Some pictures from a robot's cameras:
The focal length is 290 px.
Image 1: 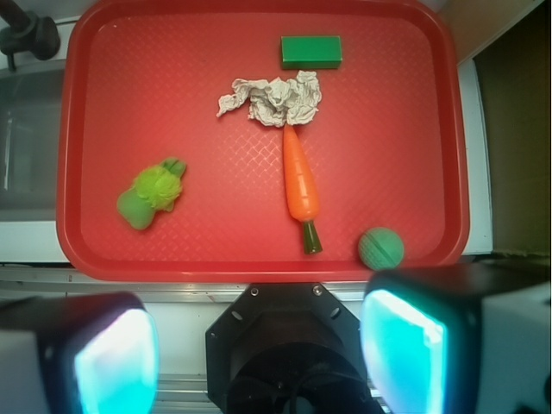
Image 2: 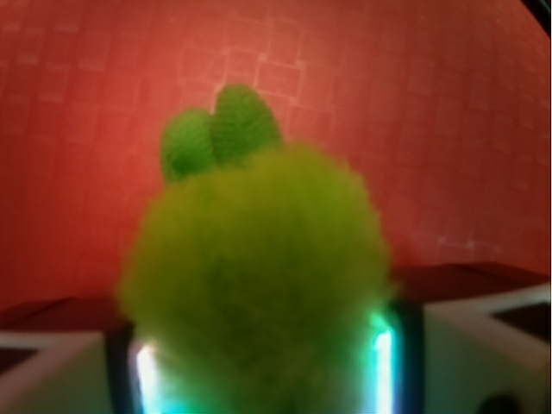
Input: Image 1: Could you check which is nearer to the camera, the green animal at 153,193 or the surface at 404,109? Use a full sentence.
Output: Between the green animal at 153,193 and the surface at 404,109, the lens is nearest to the green animal at 153,193.
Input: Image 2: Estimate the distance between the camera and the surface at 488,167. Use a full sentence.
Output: The estimated depth of the surface at 488,167 from the camera is 71 mm.
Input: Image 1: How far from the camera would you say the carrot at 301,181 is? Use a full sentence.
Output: The distance from the camera to the carrot at 301,181 comes out to 261 mm.
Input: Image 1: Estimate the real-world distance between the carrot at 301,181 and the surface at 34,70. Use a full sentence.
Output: The direct distance between the carrot at 301,181 and the surface at 34,70 works out to 316 mm.
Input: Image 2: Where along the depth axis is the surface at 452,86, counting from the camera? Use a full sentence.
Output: The image puts the surface at 452,86 at a depth of 69 mm.
